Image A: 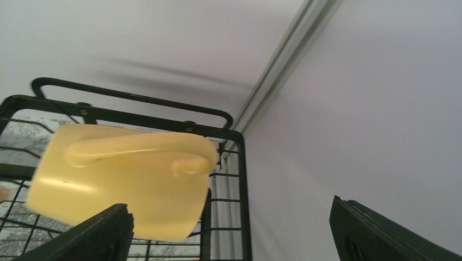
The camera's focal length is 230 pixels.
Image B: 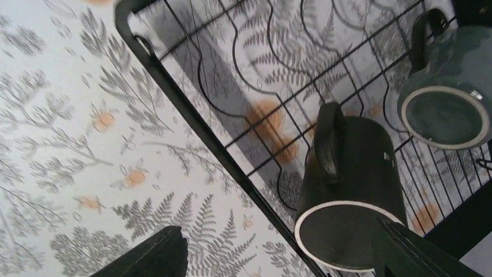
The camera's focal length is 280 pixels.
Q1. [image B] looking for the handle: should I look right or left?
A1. right

